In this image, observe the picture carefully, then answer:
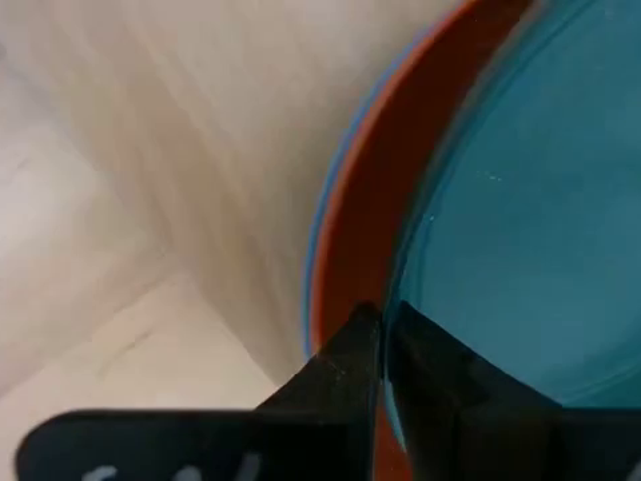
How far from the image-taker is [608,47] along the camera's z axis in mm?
105

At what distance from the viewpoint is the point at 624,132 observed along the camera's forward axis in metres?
0.12

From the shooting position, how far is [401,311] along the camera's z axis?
0.317 ft

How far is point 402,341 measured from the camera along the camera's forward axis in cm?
8.6

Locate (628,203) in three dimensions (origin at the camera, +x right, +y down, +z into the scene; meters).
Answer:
(0.096, -0.011, 0.128)

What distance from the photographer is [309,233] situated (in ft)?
0.47

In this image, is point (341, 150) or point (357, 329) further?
point (341, 150)

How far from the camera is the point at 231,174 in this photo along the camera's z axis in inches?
5.22

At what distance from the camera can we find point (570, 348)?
0.14 metres

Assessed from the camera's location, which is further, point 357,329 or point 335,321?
point 335,321

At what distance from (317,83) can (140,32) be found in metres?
0.05

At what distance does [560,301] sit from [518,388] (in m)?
0.09

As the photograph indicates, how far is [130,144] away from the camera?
0.406ft

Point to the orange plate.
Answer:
(369, 229)

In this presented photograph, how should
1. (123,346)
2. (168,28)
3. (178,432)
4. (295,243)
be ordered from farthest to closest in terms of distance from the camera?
(123,346)
(295,243)
(168,28)
(178,432)

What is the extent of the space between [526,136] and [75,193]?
0.15 metres

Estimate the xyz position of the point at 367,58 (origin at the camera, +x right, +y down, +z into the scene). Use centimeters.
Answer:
(1.5, -5.8, 13.6)

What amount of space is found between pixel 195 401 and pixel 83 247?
3.10 inches
